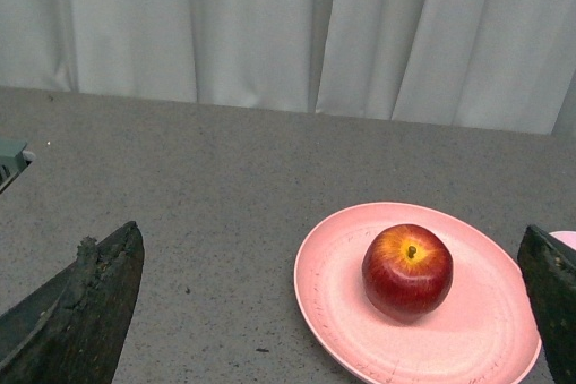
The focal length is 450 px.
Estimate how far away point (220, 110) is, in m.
0.737
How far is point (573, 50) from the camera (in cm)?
66.8
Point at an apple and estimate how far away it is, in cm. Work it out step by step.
Location: (407, 262)
Opposite edges: (373, 304), (439, 239)
Apparent size = √((439 - 373)² + (304 - 239)²) = 93 px
Actual size ≈ 8.2 cm
Distance = focal length · actual size / apparent size = 450 · 8.2 / 93 = 39.7 cm
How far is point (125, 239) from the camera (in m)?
0.089
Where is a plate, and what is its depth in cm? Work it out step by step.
Location: (471, 350)
Opposite edges: (301, 245), (535, 362)
Apparent size = √((535 - 301)² + (362 - 245)²) = 262 px
Actual size ≈ 22.2 cm
Distance = focal length · actual size / apparent size = 450 · 22.2 / 262 = 38.1 cm
